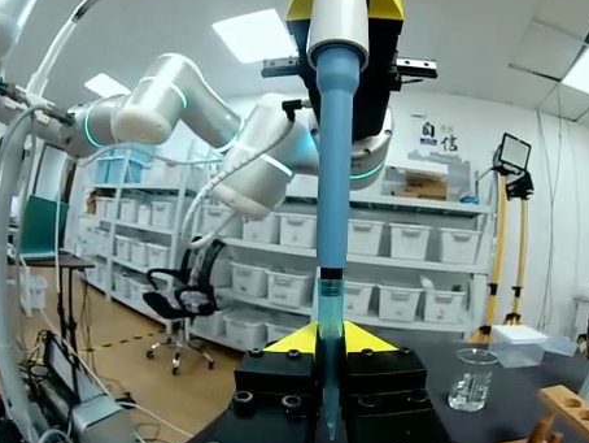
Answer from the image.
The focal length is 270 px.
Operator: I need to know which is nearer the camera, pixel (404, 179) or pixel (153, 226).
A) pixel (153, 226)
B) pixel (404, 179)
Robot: B)
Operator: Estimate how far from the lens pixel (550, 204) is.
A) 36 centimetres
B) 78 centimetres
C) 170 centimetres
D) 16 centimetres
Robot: C)
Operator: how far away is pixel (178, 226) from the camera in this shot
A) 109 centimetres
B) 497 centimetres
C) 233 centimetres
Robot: C)
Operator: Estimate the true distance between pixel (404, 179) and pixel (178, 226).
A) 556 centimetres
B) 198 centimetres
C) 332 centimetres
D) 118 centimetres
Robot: B)
